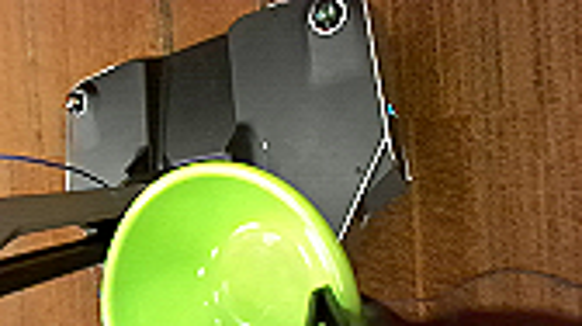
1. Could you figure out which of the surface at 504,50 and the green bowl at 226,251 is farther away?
The surface at 504,50
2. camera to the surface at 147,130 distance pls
59.0 centimeters
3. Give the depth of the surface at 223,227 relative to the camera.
17.0 centimeters
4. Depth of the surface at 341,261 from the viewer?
15.3 centimeters
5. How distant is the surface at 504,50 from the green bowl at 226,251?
71.1 centimeters
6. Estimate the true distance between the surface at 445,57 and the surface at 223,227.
66.6 centimeters
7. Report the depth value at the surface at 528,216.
62.7 centimeters
